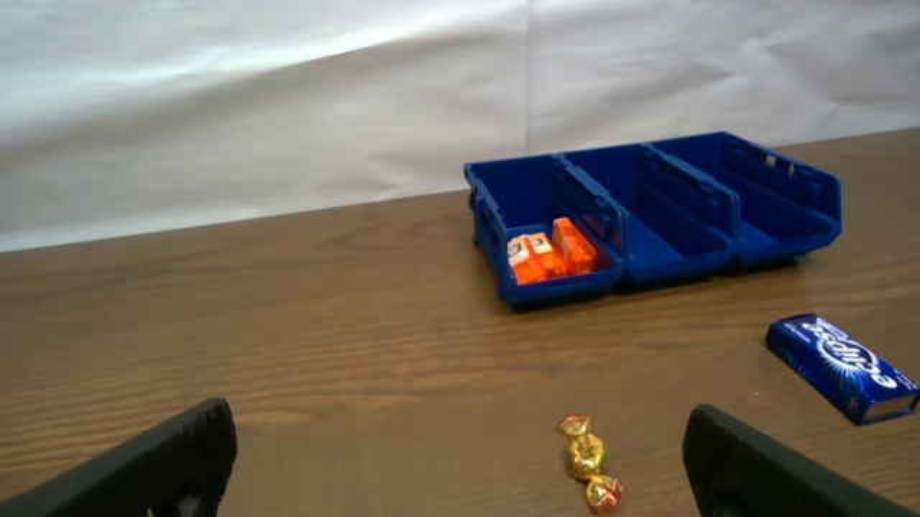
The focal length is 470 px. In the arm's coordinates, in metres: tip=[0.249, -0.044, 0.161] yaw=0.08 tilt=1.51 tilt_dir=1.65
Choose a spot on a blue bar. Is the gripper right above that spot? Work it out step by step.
Blue bar: pixel (843, 365)
Where the gripper would land: below the picture
Offset right in the picture ≈ 0.227 m
Offset up in the picture ≈ 0.162 m
Picture right, in the arm's axes = (cos(yaw), sin(yaw)) = (cos(0.08), sin(0.08)) = (0.997, 0.080)
Picture up, in the arm's axes = (-sin(yaw), cos(yaw)) = (-0.080, 0.997)
Move = offset right × picture right + offset up × picture up = 0.227 × (0.997, 0.080) + 0.162 × (-0.080, 0.997) = (0.213, 0.180) m
New position = tip + move = (0.249, -0.044) + (0.213, 0.180) = (0.462, 0.136) m
Length of the move = √(0.213² + 0.180²) = 0.279 m
Lined up (within 0.02 m)? 0.279 ≥ 0.02, so no
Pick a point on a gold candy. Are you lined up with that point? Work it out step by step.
Gold candy: pixel (588, 460)
Where the gripper would land: below the picture
Offset right in the picture ≈ 0.063 m
Offset up in the picture ≈ 0.107 m
Picture right, in the arm's axes = (cos(yaw), sin(yaw)) = (cos(0.08), sin(0.08)) = (0.997, 0.080)
Picture up, in the arm's axes = (-sin(yaw), cos(yaw)) = (-0.080, 0.997)
Move = offset right × picture right + offset up × picture up = 0.063 × (0.997, 0.080) + 0.107 × (-0.080, 0.997) = (0.054, 0.112) m
New position = tip + move = (0.249, -0.044) + (0.054, 0.112) = (0.303, 0.068) m
Length of the move = √(0.054² + 0.112²) = 0.124 m
Lined up (within 0.02 m)? 0.124 ≥ 0.02, so no
